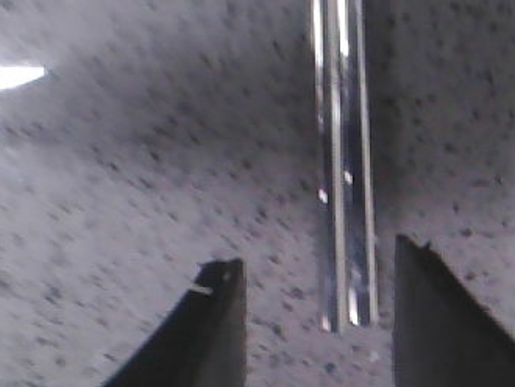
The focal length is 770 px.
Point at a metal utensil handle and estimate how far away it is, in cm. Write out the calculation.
Location: (348, 272)
Edges: (312, 40), (362, 39)
Span in the image = sqrt((362 - 312)**2 + (40 - 39)**2) = 50 px
Real span ~ 1.2 cm
Distance from the camera = focal length * real span / span in the image = 770 * 1.2 / 50 = 18.5 cm
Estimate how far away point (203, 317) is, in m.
0.09
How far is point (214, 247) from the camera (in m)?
0.18
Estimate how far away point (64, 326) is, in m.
0.18
